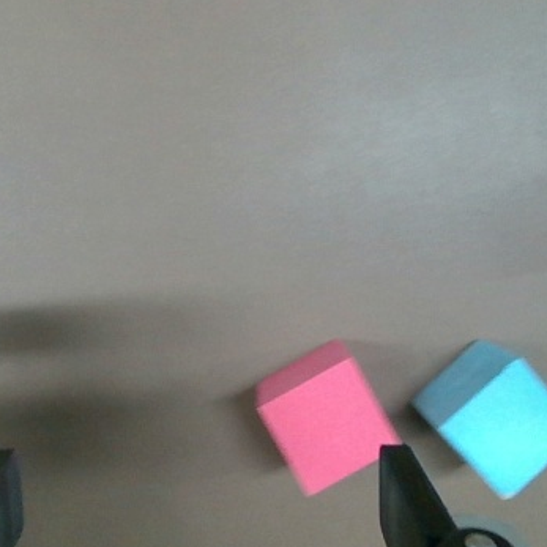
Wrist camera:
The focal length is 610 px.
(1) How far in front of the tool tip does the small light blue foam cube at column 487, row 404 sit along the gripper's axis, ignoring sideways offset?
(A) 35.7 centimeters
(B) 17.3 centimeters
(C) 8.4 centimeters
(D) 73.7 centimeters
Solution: (B) 17.3 centimeters
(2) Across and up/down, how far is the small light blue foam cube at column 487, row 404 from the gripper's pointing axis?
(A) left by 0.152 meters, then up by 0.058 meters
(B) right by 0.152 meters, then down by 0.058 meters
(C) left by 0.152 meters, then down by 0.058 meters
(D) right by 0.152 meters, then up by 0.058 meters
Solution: (B) right by 0.152 meters, then down by 0.058 meters
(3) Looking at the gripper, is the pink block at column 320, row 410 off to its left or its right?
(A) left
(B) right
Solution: (B) right
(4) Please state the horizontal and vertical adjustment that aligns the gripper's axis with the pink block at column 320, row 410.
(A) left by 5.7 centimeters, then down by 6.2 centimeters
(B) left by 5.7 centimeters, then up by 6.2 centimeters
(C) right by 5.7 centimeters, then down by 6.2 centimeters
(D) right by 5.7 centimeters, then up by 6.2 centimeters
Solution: (C) right by 5.7 centimeters, then down by 6.2 centimeters
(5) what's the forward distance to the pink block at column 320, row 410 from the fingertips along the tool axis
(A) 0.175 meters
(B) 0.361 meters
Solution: (A) 0.175 meters
